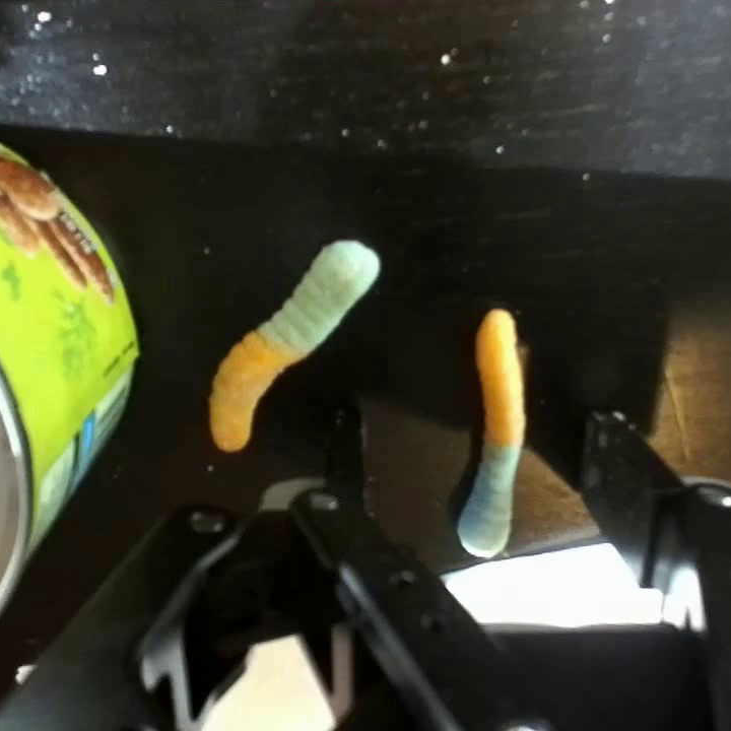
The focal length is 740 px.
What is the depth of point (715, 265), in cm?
15.4
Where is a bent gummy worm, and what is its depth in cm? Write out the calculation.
Location: (341, 275)
Opposite edges: (211, 431), (359, 243)
Size in pixels = √((359 - 211)² + (431 - 243)²) = 239 px
Physical size ≈ 5.0 cm
Distance = focal length × physical size / size in pixels = 740 × 5.0 / 239 = 15.5 cm
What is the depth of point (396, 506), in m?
0.171
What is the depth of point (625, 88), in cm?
14.2
